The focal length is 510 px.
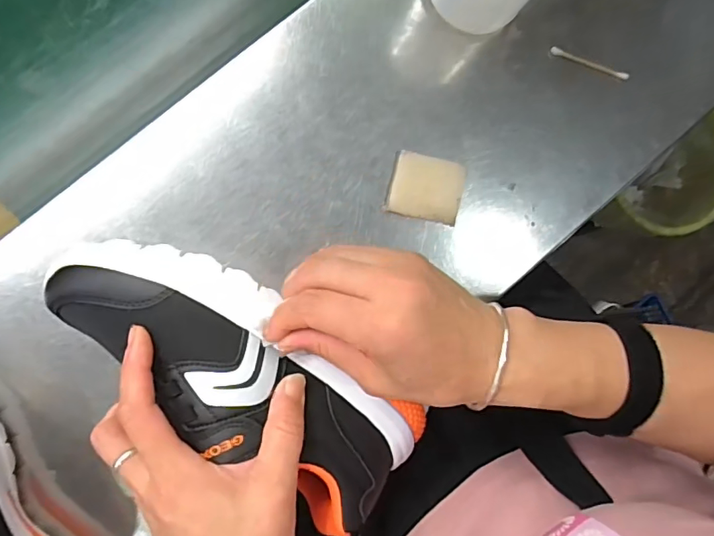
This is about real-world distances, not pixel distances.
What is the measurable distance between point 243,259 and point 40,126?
0.600 ft

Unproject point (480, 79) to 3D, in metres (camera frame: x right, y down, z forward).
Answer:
(0.097, -0.148, 0.399)

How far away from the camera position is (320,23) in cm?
37.7

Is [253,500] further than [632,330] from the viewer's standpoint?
No

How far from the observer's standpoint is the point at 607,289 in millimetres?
1282

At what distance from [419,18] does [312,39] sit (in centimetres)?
8.3

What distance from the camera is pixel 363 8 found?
379 millimetres

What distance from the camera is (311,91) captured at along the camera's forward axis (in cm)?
37.8

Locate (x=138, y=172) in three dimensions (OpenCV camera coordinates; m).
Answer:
(-0.159, -0.070, 0.369)

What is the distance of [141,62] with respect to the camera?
0.387m

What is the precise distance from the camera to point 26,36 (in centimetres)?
37.8

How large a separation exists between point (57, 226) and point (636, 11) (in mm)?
481

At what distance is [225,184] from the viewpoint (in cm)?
37.3

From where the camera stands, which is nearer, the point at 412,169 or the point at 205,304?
the point at 205,304

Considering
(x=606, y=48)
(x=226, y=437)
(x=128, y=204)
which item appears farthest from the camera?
(x=606, y=48)

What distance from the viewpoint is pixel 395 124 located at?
1.272 feet

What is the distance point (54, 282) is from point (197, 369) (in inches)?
3.98

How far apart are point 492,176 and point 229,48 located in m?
0.228

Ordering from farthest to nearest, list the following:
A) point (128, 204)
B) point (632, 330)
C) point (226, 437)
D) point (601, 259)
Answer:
point (601, 259) > point (128, 204) > point (632, 330) > point (226, 437)

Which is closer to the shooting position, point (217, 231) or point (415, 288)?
point (415, 288)

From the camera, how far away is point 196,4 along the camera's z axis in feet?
1.284

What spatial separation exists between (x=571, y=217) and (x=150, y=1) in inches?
14.59

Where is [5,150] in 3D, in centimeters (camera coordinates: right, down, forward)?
(-26.2, -8.7, 37.9)
